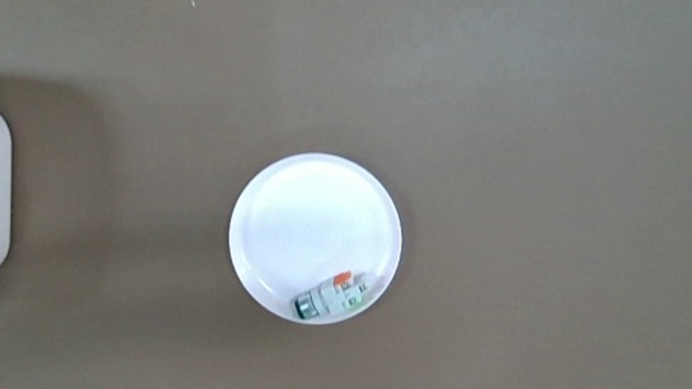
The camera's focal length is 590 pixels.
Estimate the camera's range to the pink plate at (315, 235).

63.1 cm

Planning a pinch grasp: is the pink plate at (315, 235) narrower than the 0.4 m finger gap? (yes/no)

yes

